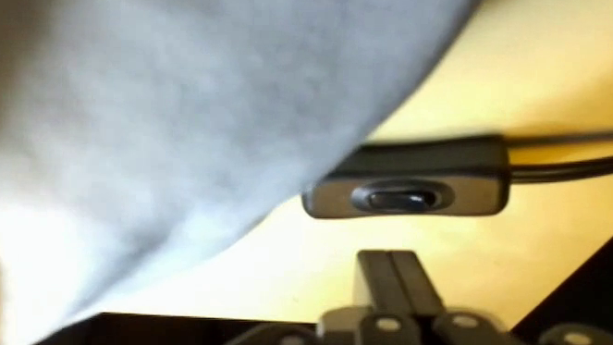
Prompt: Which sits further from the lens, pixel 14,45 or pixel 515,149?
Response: Pixel 515,149.

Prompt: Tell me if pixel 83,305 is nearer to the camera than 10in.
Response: Yes.

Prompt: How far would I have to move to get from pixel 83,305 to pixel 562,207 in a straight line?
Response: ~7.0in.

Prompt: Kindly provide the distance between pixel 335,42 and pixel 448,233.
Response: ~7.0in.

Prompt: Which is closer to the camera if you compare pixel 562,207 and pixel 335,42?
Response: Pixel 335,42.

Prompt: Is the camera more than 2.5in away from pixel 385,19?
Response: Yes.

